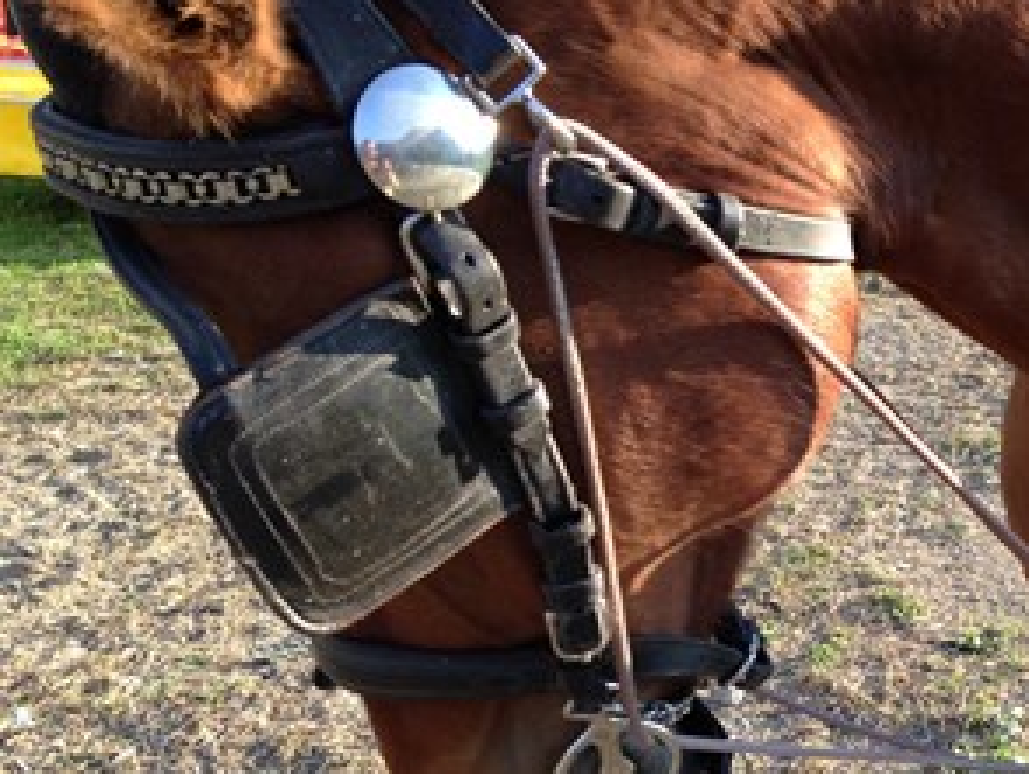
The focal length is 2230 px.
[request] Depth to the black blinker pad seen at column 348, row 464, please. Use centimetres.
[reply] 84.4 cm
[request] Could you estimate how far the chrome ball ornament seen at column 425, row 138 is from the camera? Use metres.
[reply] 0.811 m
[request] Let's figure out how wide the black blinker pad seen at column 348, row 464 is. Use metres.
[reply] 0.117 m
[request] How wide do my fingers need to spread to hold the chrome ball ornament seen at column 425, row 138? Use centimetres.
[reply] 5.5 cm
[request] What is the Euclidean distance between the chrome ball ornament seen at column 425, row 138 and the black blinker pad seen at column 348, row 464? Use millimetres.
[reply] 128 mm
